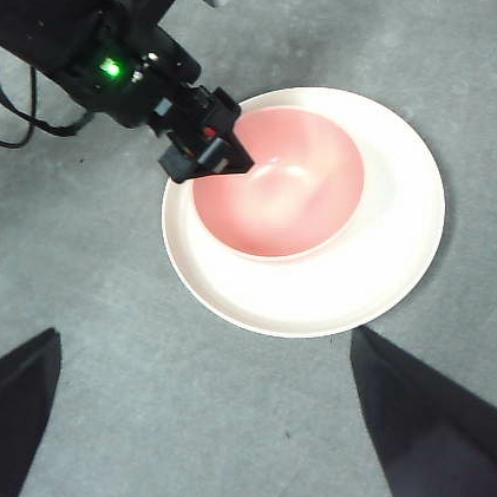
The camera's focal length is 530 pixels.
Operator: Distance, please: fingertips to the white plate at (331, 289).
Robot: 26.8 cm
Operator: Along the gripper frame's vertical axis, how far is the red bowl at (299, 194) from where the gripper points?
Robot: 6.2 cm down
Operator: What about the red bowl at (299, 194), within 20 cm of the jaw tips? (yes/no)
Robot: no
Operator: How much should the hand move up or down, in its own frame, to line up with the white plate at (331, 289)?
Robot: 11.2 cm down
